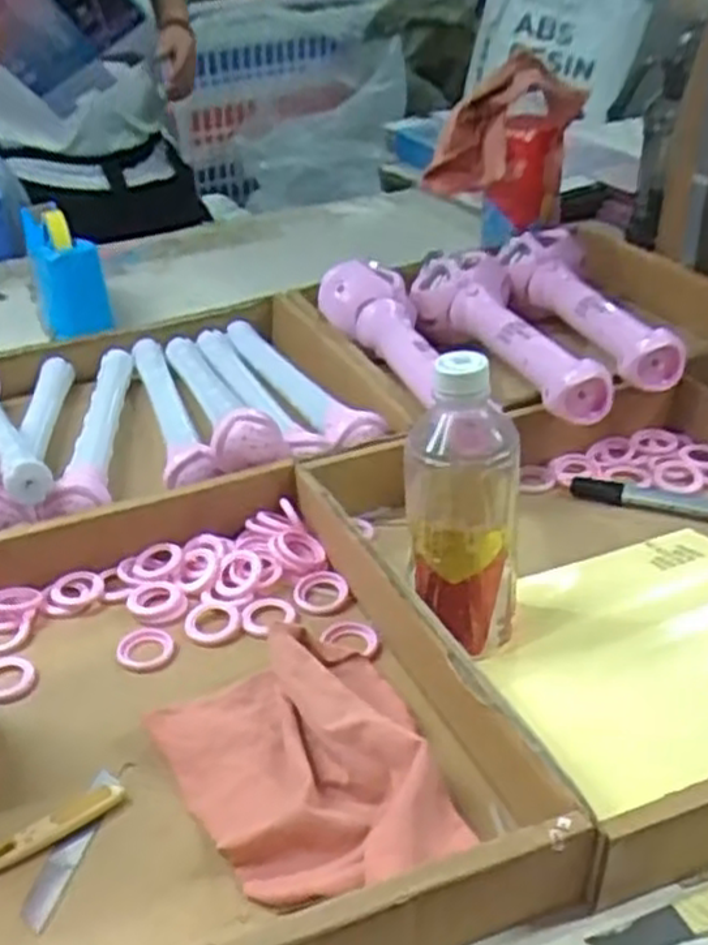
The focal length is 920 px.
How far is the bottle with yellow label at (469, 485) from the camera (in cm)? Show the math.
Opposite edges: (470, 350), (470, 657)
Physical size ≈ 17.9 cm
Size in the image = 657 - 350 = 307 px
Distance = focal length * physical size / size in the image = 920 * 17.9 / 307 = 53.6 cm
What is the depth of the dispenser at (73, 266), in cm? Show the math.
Opposite edges: (54, 208), (81, 337)
Physical size ≈ 15.1 cm
Size in the image = sqrt((81 - 54)^2 + (337 - 208)^2) = 132 px
Distance = focal length * physical size / size in the image = 920 * 15.1 / 132 = 105.2 cm
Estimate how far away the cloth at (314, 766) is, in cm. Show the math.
Opposite edges: (274, 626), (403, 874)
Physical size ≈ 15.0 cm
Size in the image = sqrt((403 - 274)^2 + (874 - 626)^2) = 280 px
Distance = focal length * physical size / size in the image = 920 * 15.0 / 280 = 49.3 cm
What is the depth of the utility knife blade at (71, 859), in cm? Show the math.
Opposite edges: (111, 773), (29, 928)
Physical size ≈ 9.2 cm
Size in the image = sqrt((111 - 29)^2 + (928 - 773)^2) = 175 px
Distance = focal length * physical size / size in the image = 920 * 9.2 / 175 = 48.4 cm
